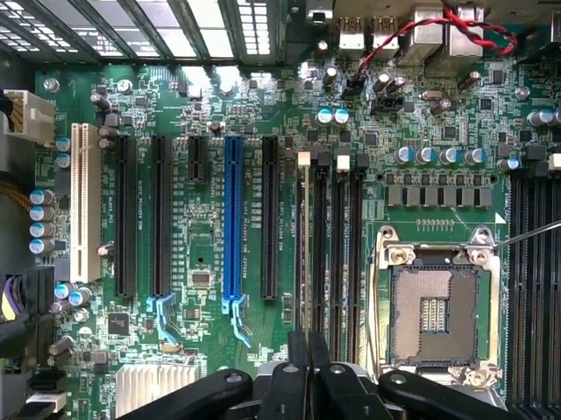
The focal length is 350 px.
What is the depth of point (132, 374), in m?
0.193
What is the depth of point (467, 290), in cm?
20.0
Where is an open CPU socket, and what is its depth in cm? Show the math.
Position in the image: (435, 310)
Endpoints: (369, 314), (499, 314)
Size in pixels = 499 - 369 = 130 px
True size ≈ 7.7 cm
Depth = focal length · true size / size in pixels = 350 · 7.7 / 130 = 20.7 cm
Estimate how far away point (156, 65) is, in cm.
19.9
